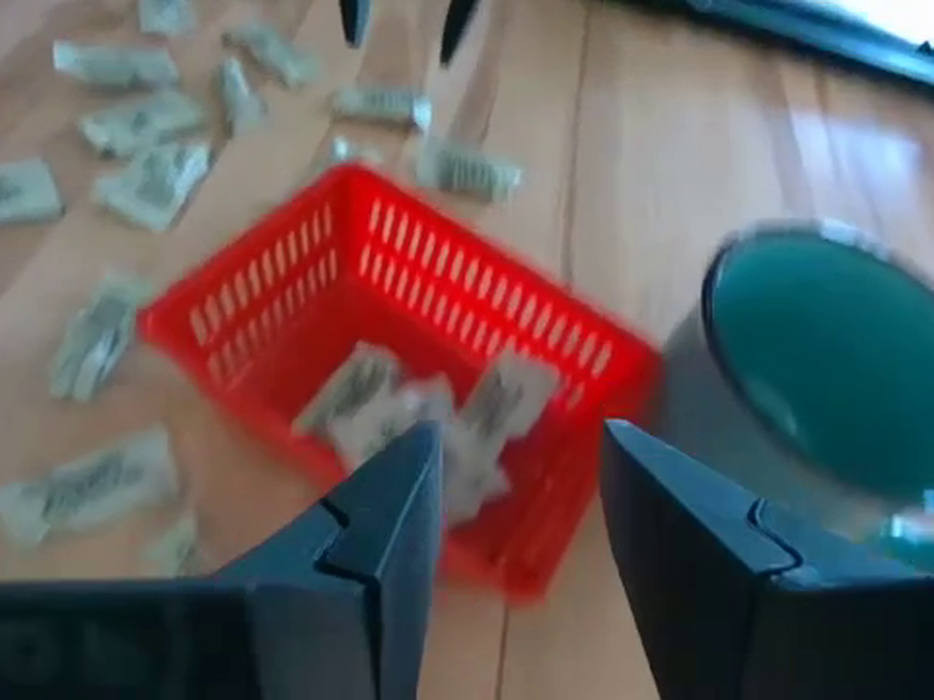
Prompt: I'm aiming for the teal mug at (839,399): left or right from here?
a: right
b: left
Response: a: right

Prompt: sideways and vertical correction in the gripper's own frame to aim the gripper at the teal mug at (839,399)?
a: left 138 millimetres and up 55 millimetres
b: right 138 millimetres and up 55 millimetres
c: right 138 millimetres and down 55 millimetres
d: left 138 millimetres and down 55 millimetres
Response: c: right 138 millimetres and down 55 millimetres

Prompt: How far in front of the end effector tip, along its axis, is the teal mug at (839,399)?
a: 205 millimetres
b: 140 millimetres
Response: b: 140 millimetres

